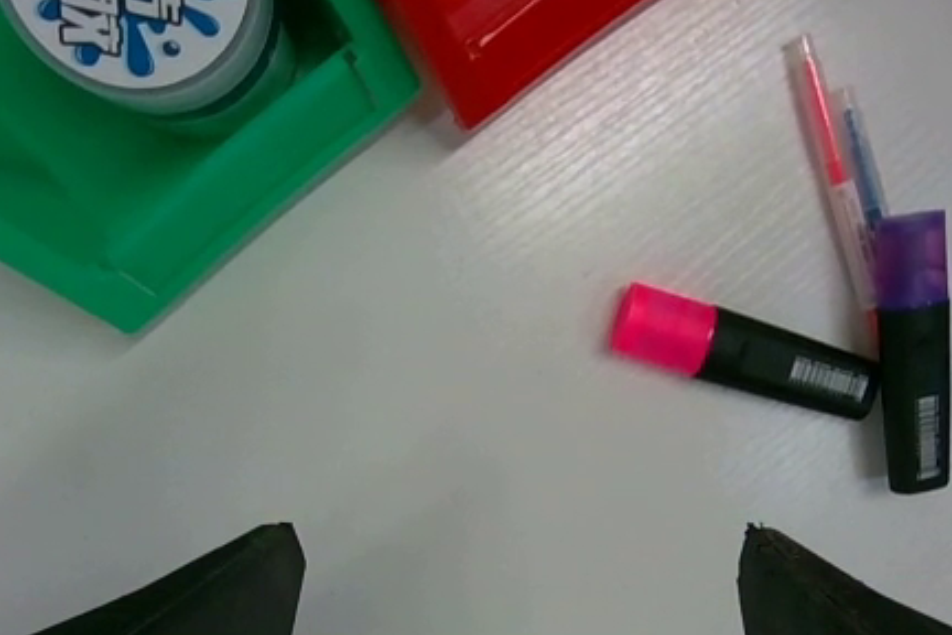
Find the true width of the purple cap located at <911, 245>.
approx. 2.5 centimeters
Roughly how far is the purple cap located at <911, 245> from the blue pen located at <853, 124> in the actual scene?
approx. 5.1 centimeters
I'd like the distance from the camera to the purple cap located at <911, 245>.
approx. 30.6 centimeters
